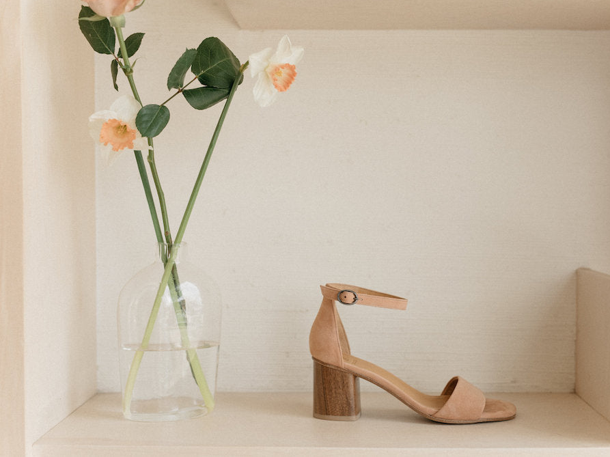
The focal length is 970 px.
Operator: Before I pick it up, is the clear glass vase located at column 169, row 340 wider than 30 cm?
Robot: no
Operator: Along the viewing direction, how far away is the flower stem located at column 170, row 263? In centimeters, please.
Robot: 104.9 cm
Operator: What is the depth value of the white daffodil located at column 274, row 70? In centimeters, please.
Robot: 102.4 cm
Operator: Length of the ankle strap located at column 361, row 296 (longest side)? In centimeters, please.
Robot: 9.6 cm
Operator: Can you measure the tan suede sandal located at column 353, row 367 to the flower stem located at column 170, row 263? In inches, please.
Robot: 9.1 in
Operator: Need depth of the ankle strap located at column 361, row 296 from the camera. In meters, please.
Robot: 1.051 m
